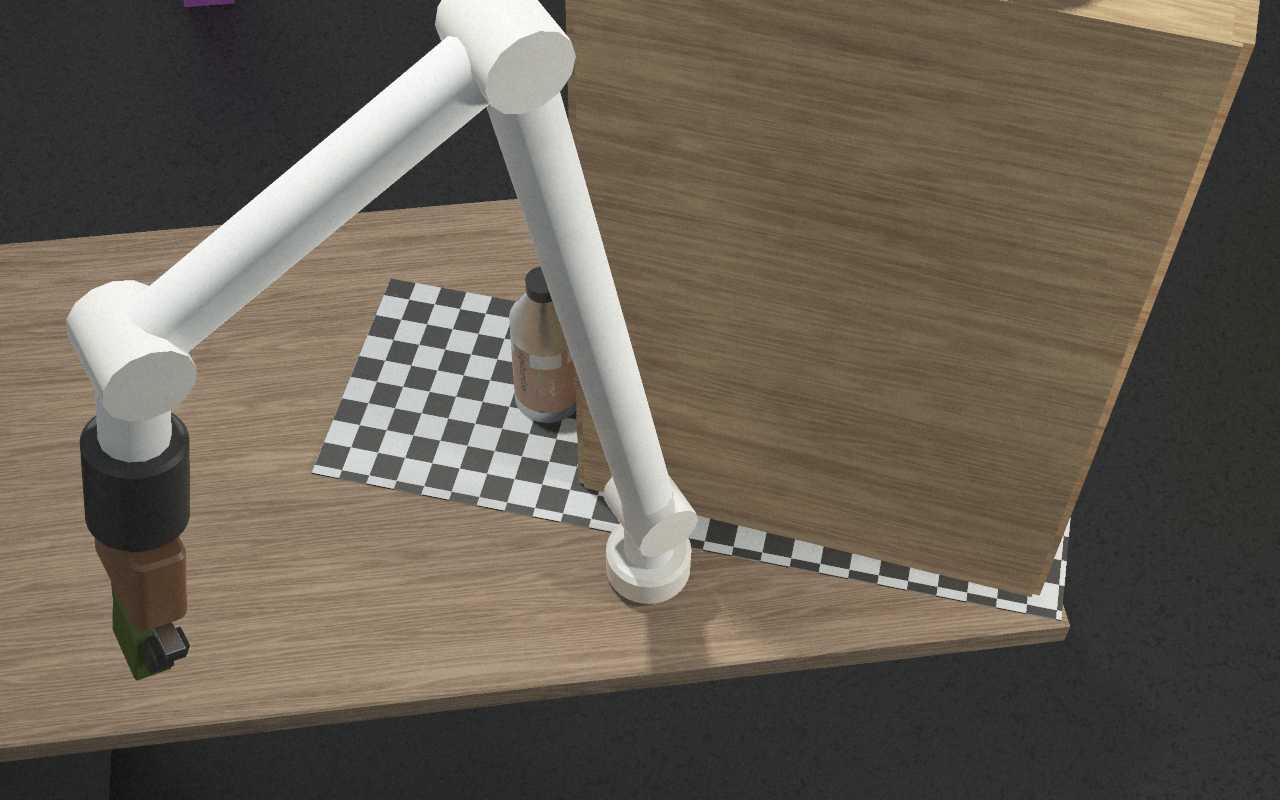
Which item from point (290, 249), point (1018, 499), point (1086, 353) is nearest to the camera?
point (290, 249)

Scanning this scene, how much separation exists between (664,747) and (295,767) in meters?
0.492

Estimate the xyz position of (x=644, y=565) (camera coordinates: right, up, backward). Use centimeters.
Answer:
(0.4, -13.7, -144.3)

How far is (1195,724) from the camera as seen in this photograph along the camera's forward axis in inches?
93.38

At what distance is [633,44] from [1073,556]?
1.619 metres

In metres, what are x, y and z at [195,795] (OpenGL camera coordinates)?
(-0.585, -0.521, -2.291)

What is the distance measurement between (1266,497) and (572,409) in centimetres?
142.9

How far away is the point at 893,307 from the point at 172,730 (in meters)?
0.668

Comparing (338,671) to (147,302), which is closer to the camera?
(147,302)

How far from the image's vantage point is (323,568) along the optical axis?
148.7cm

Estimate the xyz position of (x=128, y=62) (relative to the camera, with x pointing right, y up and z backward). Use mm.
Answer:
(-917, 605, -3121)

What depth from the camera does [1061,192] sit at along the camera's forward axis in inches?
43.59

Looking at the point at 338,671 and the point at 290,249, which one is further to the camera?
the point at 338,671

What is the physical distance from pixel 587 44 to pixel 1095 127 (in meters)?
0.323

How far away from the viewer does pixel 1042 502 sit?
1.368 meters

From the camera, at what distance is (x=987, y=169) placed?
1.109 meters

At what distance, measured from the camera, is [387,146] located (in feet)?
3.077

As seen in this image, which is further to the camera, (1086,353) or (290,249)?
(1086,353)

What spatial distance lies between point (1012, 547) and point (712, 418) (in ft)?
0.886

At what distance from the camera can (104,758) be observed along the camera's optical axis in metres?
2.284

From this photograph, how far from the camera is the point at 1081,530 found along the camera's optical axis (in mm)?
2556

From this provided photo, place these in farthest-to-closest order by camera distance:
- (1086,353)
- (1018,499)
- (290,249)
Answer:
1. (1018,499)
2. (1086,353)
3. (290,249)

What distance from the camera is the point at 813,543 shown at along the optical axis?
150.5cm
